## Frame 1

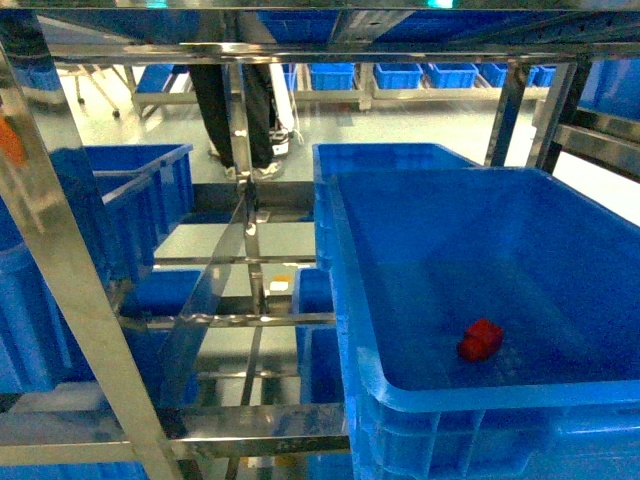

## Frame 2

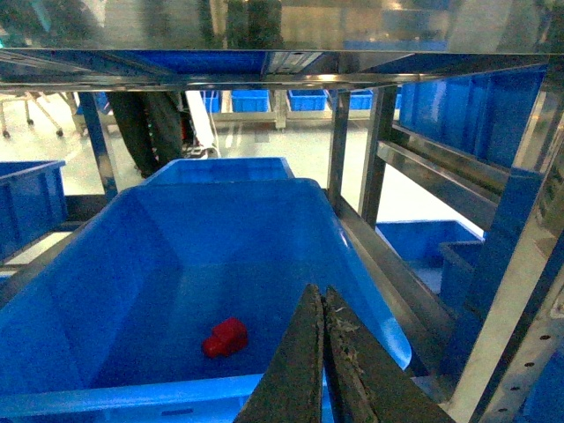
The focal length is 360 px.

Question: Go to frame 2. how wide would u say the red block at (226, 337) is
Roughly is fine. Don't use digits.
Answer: four centimetres

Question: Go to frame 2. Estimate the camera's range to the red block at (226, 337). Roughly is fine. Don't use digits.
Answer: forty-seven centimetres

